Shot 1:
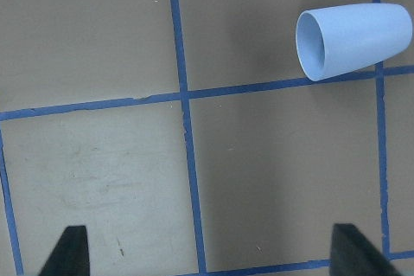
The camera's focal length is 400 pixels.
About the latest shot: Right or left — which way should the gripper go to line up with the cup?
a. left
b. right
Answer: b.
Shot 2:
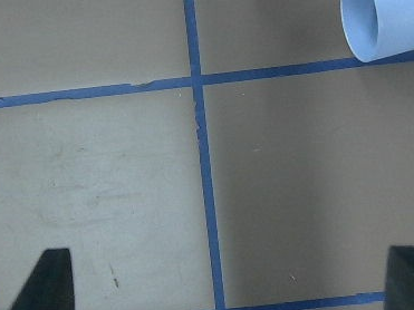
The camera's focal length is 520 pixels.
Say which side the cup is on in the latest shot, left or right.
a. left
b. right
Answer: b.
